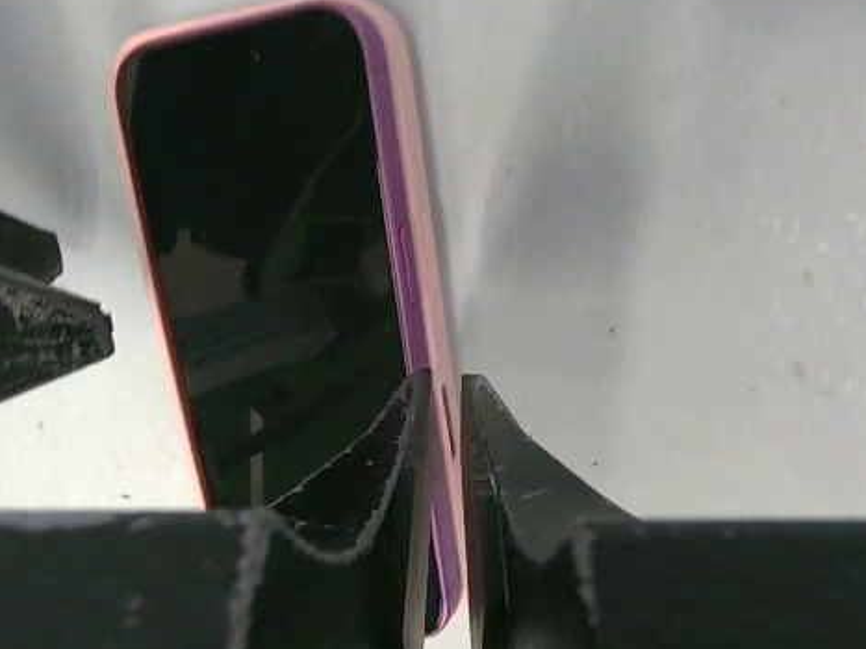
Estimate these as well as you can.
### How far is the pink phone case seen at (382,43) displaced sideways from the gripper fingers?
Left: 13 millimetres

